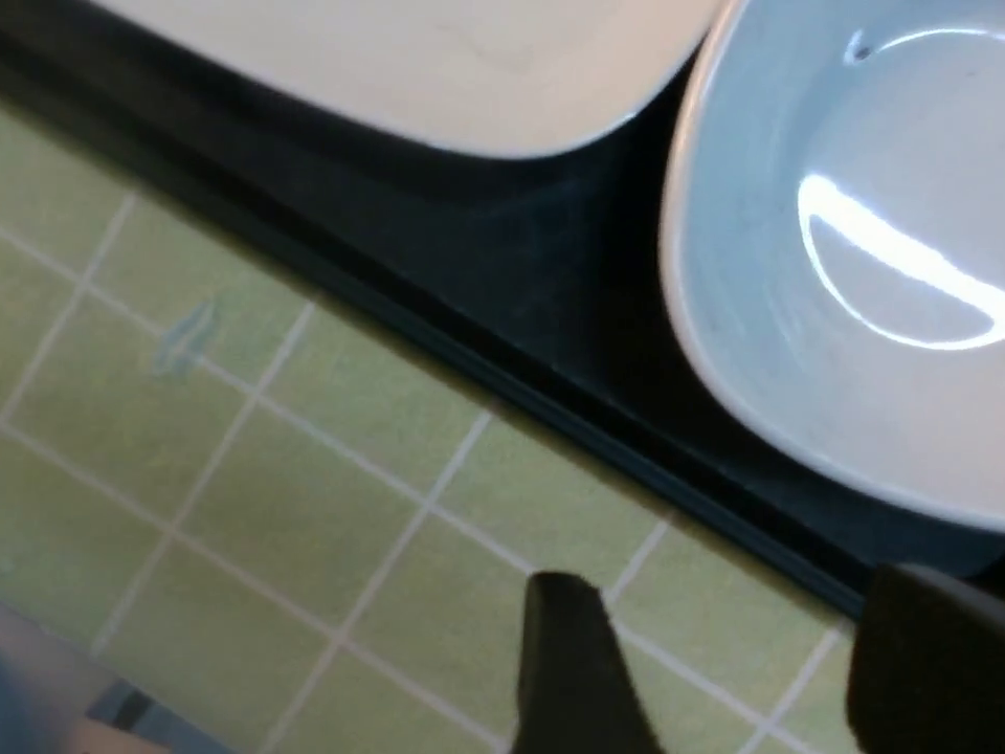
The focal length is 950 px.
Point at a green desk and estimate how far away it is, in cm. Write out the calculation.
Position in the image: (108, 420)
Edge pixels: (101, 660), (320, 298)
Size in pixels = sqrt((320 - 101)^2 + (660 - 298)^2) = 423 px
True size ≈ 10.1 cm
Depth = focal length * true size / size in pixels = 950 * 10.1 / 423 = 22.7 cm
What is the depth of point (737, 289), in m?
0.192
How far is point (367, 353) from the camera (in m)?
0.219
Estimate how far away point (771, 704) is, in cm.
21.8
